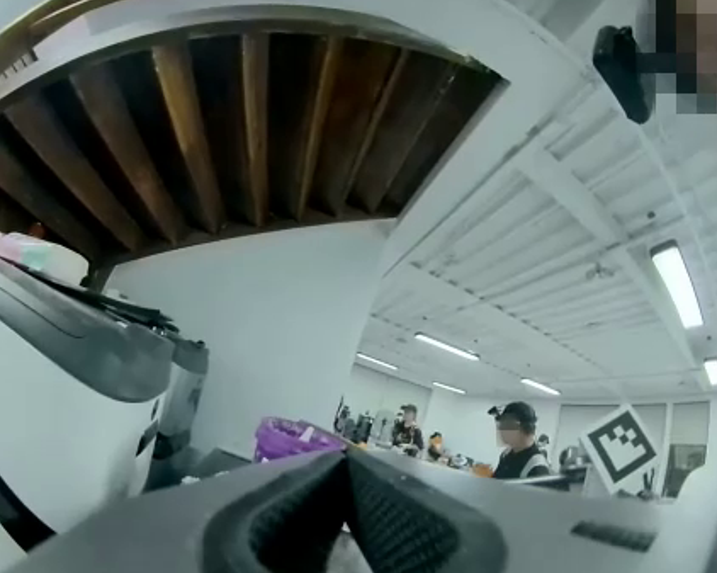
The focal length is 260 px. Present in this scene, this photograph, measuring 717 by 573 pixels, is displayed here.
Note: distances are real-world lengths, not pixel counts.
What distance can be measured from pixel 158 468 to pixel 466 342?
14.085 feet

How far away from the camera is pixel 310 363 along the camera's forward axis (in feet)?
4.959

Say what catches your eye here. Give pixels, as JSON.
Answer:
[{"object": "machine", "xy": [2, 402]}]

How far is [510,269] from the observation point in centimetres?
230.4

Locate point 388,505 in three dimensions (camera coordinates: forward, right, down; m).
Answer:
(0.069, 0.012, 0.074)

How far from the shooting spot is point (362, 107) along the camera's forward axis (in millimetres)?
1061

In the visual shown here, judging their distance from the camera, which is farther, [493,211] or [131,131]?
[493,211]

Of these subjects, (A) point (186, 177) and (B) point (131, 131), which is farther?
(A) point (186, 177)

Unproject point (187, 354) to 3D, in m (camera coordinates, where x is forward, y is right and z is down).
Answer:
(0.927, -0.725, 0.273)

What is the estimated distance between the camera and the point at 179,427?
877 millimetres

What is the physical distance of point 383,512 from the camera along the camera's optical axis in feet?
0.229

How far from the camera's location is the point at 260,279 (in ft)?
5.144

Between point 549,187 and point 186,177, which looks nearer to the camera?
point 186,177

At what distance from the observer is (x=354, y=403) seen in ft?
15.111

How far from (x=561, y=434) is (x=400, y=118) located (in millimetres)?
6498

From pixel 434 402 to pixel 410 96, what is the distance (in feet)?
17.957

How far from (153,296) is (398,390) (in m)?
4.675

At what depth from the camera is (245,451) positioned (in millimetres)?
1183
